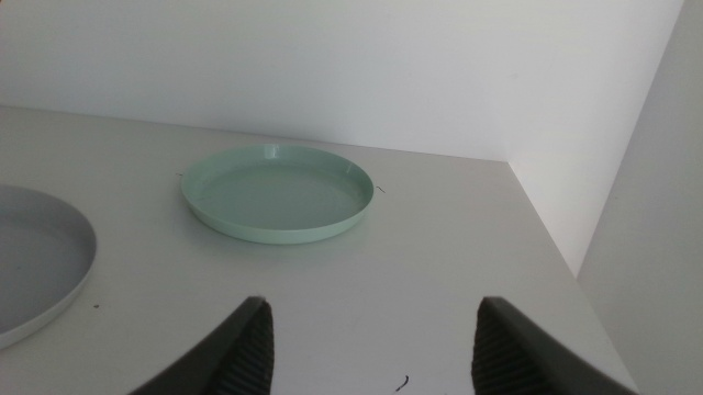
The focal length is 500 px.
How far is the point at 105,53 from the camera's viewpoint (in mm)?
607

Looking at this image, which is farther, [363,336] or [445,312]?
[445,312]

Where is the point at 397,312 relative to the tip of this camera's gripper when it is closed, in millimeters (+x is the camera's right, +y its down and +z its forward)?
(26, 53, 243)

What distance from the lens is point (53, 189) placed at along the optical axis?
0.47 m

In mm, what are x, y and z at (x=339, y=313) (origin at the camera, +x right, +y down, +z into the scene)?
(-8, 83, 355)

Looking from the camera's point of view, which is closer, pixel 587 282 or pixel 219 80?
pixel 219 80

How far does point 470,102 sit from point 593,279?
0.30m

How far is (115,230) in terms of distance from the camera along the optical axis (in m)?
0.42

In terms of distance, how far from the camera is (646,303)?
56.7 centimetres

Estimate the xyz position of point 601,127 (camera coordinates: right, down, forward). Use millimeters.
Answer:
(312, -86, 625)

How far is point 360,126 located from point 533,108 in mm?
214

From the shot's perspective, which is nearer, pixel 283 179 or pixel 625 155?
pixel 283 179

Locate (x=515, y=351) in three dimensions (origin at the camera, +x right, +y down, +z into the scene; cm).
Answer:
(3.1, 2.9, 9.4)

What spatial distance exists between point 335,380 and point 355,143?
0.39 m

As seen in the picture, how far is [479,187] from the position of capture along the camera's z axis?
57.3cm

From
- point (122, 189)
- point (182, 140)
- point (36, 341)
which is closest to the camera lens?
point (36, 341)

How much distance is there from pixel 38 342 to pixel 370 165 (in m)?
0.39

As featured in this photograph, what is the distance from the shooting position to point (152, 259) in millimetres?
388

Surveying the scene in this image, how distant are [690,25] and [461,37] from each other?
0.800 ft

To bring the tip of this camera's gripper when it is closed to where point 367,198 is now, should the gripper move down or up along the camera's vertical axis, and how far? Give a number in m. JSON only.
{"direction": "up", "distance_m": 0.030}

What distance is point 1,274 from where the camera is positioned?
35.2 cm

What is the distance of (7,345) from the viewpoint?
0.29m

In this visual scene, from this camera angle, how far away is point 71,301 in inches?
12.98

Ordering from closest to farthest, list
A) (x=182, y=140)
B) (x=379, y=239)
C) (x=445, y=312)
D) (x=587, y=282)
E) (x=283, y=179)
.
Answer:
(x=445, y=312) < (x=379, y=239) < (x=283, y=179) < (x=182, y=140) < (x=587, y=282)

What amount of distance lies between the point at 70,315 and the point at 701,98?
60.2cm

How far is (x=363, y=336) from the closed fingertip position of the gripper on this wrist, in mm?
227

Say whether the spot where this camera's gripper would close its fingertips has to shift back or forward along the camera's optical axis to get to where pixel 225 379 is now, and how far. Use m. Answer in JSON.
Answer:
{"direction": "back", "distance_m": 0.039}
